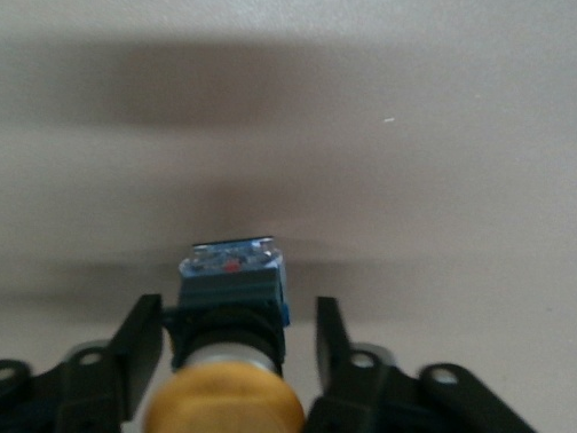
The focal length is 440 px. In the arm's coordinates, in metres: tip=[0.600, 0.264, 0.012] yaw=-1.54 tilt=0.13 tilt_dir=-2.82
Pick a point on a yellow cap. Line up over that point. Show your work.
Yellow cap: pixel (218, 398)
Where the gripper would land: (242, 300)
Error right in the picture ≈ -0.003 m
Error up in the picture ≈ 0.022 m (as if seen from straight overhead; perspective puts the point's pixel below the landing spot)
Picture right, in the arm's axes = (cos(yaw), sin(yaw)) = (cos(-1.54), sin(-1.54)) = (0.031, -1.000)
Picture up, in the arm's axes = (-sin(yaw), cos(yaw)) = (1.000, 0.031)
Move = error right × picture right + error up × picture up = -0.003 × (0.031, -1.000) + 0.022 × (1.000, 0.031) = (0.022, 0.004) m
Goal = tip + move = (0.600, 0.264) + (0.022, 0.004) = (0.622, 0.268) m
Length of the move = √(0.022² + 0.004²) = 0.022 m
Lined up before the move (within 0.02 m)? 0.022 ≥ 0.02, so no
